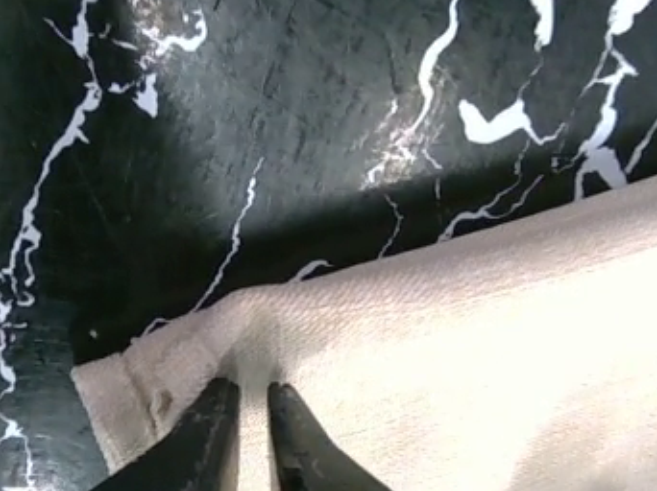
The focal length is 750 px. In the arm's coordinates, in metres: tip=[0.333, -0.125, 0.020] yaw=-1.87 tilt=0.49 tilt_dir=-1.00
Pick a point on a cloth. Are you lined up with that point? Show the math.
Cloth: pixel (638, 355)
Spot straight below the gripper: (242, 387)
Error right in the picture ≈ 0.103 m
Error up in the picture ≈ -0.010 m (measured in the arm's xy plane; from this camera angle, the point appears above the landing spot)
Picture right, in the arm's axes = (cos(yaw), sin(yaw)) = (cos(-1.87), sin(-1.87)) = (-0.295, -0.956)
Picture up, in the arm's axes = (-sin(yaw), cos(yaw)) = (0.956, -0.295)
Move = error right · picture right + error up · picture up = 0.103 · (-0.295, -0.956) + (-0.010) · (0.956, -0.295) = (-0.040, -0.096) m
Target = tip + move = (0.333, -0.125) + (-0.040, -0.096) = (0.293, -0.221) m
Distance to move = √((-0.040)² + (-0.096)²) = 0.104 m
Lined up (within 0.02 m)? 0.104 ≥ 0.02, so no
